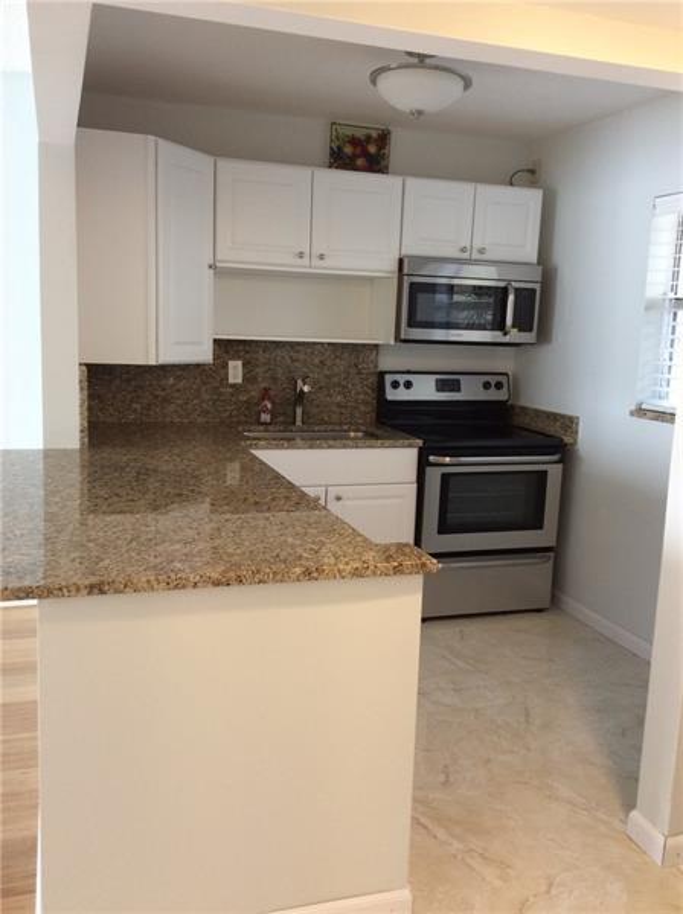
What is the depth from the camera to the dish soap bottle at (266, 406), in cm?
430.4
